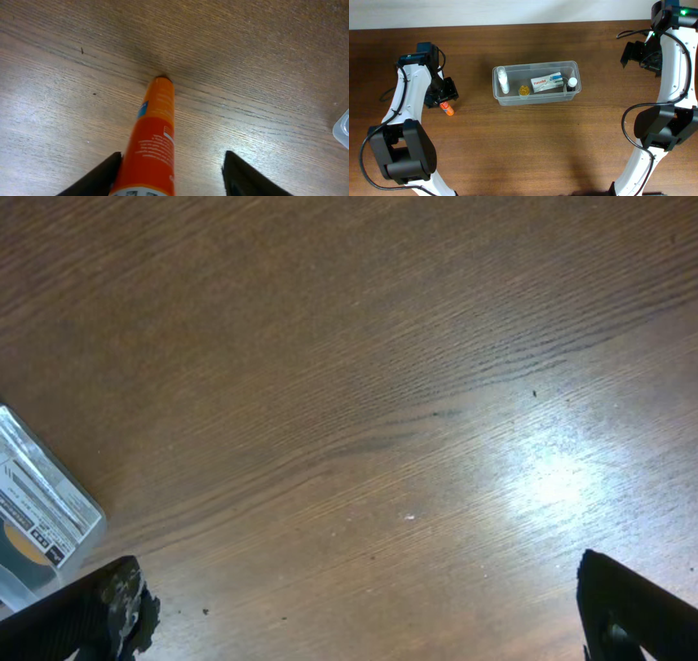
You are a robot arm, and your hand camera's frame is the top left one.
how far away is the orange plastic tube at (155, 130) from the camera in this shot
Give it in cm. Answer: approx. 9.4 cm
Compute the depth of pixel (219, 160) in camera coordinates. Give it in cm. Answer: approx. 22.1 cm
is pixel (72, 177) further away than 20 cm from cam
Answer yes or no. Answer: yes
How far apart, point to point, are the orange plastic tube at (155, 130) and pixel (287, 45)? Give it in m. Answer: approx. 0.147 m
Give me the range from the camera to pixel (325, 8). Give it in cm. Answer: approx. 14.8 cm
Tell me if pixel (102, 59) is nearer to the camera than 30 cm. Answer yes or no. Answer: yes
